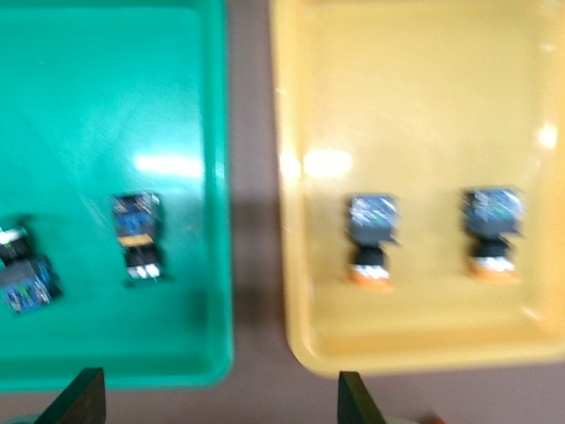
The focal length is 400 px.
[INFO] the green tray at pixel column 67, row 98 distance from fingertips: 0.279 m.
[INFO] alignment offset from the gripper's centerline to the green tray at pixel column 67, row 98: Left: 0.141 m, then up: 0.154 m.
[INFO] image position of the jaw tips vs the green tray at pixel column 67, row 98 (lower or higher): Lower.
